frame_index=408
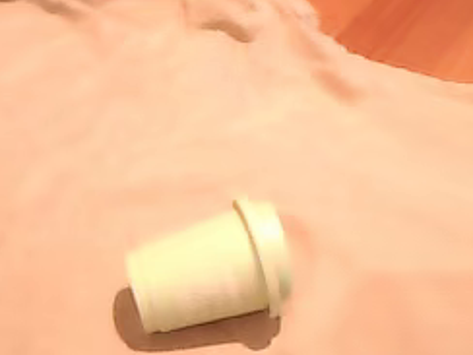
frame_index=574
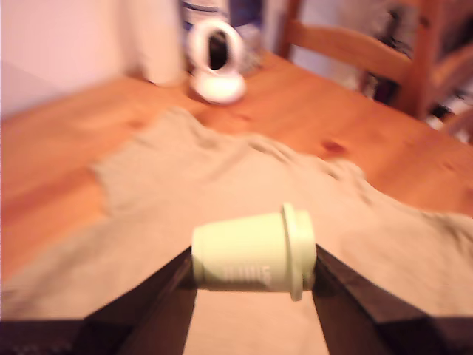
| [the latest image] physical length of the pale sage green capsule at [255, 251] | 4 cm. |
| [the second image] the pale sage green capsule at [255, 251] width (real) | 3 cm. |
